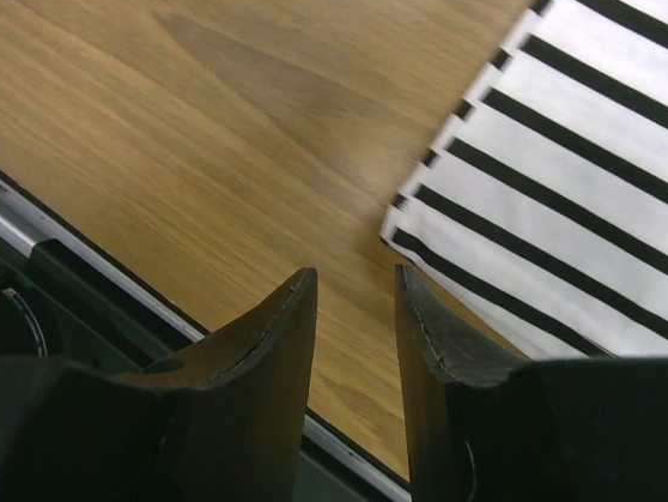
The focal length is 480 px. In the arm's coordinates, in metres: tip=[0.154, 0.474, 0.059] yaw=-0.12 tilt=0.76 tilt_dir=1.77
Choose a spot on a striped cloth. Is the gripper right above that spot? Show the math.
Striped cloth: at (577, 203)
Going straight down, the gripper lands at: (380, 256)
Offset right in the image ≈ 0.068 m
Offset up in the image ≈ 0.022 m
Image right, in the arm's axes = (cos(yaw), sin(yaw)) = (cos(-0.12), sin(-0.12)) = (0.993, -0.120)
Image up, in the arm's axes = (-sin(yaw), cos(yaw)) = (0.120, 0.993)
Move = offset right · image right + offset up · image up = 0.068 · (0.993, -0.120) + 0.022 · (0.120, 0.993) = (0.070, 0.014) m
Goal = tip + move = (0.154, 0.474) + (0.070, 0.014) = (0.224, 0.488) m
Length of the move = √(0.070² + 0.014²) = 0.071 m
Lined up (within 0.02 m)? 0.071 ≥ 0.02, so no
